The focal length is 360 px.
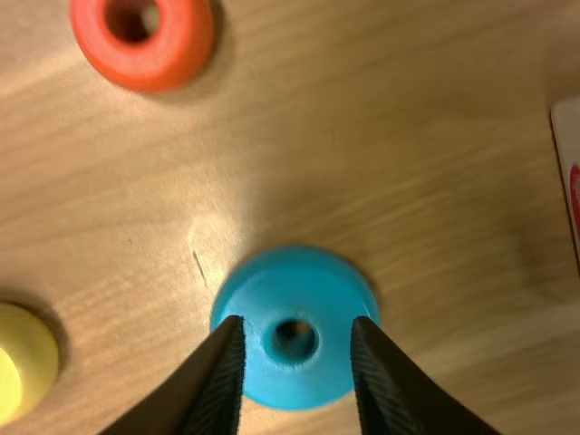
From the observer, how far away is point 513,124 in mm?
129

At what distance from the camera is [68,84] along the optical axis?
0.420ft

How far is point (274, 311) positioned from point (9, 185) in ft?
0.371

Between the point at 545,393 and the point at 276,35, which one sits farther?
the point at 545,393

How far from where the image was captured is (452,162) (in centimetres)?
13.2

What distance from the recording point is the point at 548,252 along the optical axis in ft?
0.450

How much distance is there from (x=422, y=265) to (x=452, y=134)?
51 mm

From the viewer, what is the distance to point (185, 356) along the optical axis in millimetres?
149

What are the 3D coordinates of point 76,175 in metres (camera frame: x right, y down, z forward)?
(-0.083, -0.015, 0.134)

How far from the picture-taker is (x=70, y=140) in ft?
0.433

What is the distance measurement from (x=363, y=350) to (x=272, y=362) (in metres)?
0.056

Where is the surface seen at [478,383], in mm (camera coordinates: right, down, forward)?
(78, 71, 148)

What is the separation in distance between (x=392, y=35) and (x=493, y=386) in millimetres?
146

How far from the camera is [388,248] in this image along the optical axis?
0.453 feet

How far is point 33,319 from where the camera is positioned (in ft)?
0.465

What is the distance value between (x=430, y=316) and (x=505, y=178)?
0.200 feet

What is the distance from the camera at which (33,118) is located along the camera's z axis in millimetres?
131

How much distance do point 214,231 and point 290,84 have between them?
0.203 ft

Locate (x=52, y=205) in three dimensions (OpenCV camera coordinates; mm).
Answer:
(-94, -4, 137)

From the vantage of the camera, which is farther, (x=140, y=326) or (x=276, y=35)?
(x=140, y=326)
